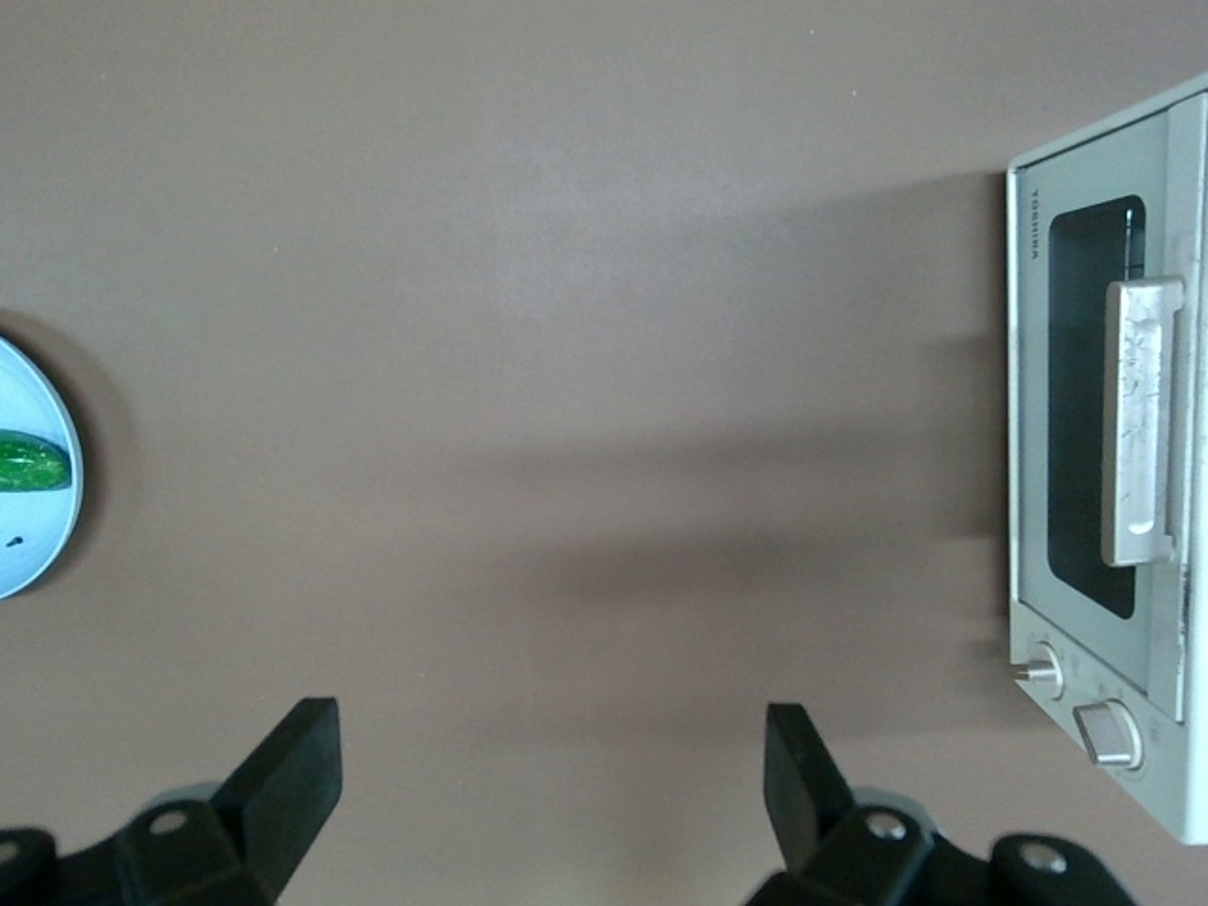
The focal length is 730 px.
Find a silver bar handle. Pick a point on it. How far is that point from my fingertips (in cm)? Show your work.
Where the fingertips would meet: pixel (566, 704), depth ≈ 15.5 cm
Silver bar handle: pixel (1142, 306), depth ≈ 32.2 cm
Forward = object depth - fingertip depth = 32.2 - 15.5 = 16.7 cm
Right of the fingertips ≈ 24.7 cm
Down from the fingertips ≈ -11.9 cm
Straight-line distance = √(forward² + right² + down²) = √(16.7² + 24.7² + (-11.9)²) = 32.1 cm
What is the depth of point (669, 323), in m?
0.522
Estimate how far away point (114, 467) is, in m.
0.556
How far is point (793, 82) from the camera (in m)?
0.491
